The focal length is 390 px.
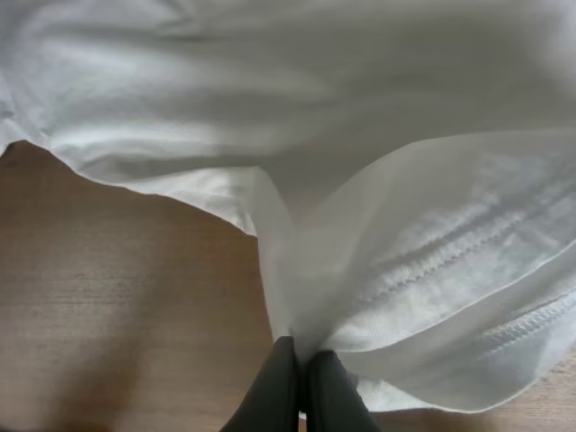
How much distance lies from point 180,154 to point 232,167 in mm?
42

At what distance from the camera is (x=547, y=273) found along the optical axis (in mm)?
255

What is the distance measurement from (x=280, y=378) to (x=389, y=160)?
219 millimetres

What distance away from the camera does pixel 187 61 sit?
0.919ft

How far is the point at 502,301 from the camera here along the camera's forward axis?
0.27 m

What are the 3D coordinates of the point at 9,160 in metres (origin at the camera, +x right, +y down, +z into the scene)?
(-0.239, -0.048, 0.339)

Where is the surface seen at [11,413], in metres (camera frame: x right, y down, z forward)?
(-0.307, 0.220, 0.441)

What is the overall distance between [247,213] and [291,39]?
0.418 feet

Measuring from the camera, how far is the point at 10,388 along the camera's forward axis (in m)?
0.43

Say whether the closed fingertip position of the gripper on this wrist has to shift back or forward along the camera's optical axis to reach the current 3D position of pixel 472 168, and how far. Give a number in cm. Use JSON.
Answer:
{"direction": "forward", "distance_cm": 15.3}

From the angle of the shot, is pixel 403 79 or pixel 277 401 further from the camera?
pixel 403 79

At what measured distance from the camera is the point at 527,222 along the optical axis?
24.5cm

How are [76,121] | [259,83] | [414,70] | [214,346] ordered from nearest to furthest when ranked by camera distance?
[414,70] → [259,83] → [76,121] → [214,346]

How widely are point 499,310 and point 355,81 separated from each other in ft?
0.62

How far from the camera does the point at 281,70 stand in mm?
268

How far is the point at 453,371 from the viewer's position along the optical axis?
301 mm

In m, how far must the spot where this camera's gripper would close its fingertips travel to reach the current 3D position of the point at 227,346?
0.27

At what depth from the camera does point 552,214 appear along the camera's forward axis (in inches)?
9.51

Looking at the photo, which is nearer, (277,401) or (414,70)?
(277,401)

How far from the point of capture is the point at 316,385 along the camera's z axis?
2.74 inches

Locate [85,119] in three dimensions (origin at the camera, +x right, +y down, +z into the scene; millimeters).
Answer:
(-160, -76, 311)

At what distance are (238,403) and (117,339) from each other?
13.0 centimetres

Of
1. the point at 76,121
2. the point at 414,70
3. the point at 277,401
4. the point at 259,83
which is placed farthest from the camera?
the point at 76,121

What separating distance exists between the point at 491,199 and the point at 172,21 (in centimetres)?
24.8

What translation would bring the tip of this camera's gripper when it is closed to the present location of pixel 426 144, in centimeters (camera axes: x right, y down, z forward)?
(9.1, -8.3, 16.5)

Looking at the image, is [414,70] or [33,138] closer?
[414,70]

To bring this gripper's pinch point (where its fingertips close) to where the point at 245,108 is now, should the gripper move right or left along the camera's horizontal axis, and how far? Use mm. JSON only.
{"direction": "left", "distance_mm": 34}
